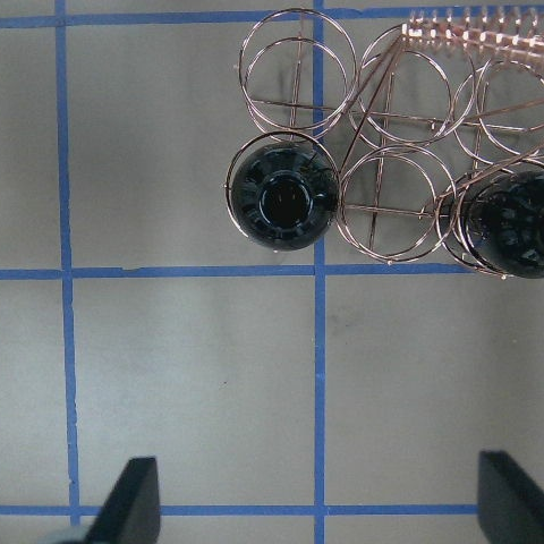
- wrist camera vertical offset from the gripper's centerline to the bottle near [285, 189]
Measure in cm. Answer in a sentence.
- The gripper's vertical error to the bottle near [285, 189], expressed in its own frame, is 8.9 cm up.
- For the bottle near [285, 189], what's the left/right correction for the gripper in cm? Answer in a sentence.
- The horizontal offset in the image from the tool tip to the bottle near [285, 189] is 0.8 cm left.
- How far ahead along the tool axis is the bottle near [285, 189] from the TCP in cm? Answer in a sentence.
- The along-axis distance from the fingertips to the bottle near [285, 189] works out to 9.2 cm.
